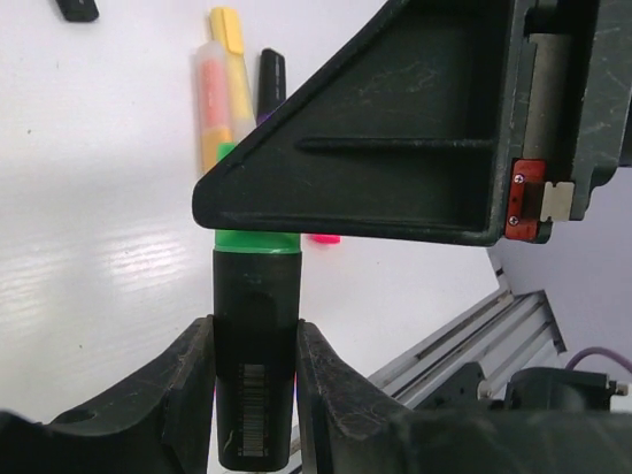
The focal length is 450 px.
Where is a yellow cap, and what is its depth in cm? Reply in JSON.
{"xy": [221, 33], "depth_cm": 35.6}
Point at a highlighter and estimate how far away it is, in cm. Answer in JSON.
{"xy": [216, 121], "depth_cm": 32.9}
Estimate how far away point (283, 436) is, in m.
0.142
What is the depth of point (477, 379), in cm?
47.6
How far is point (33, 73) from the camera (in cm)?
27.2
